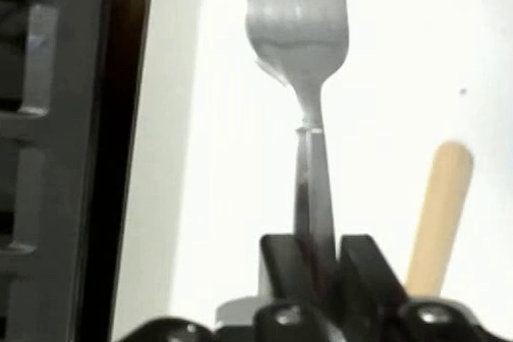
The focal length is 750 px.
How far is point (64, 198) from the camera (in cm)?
27.7
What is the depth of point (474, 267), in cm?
33.2
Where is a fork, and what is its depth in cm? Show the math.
Pixel: (295, 21)
Opposite edges: (259, 59), (343, 60)
Size in the image = sqrt((343 - 259)^2 + (60 - 59)^2) = 84 px
Real size: about 2.0 cm
Depth = focal length * real size / size in the image = 750 * 2.0 / 84 = 17.9 cm
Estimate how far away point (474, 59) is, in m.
0.312
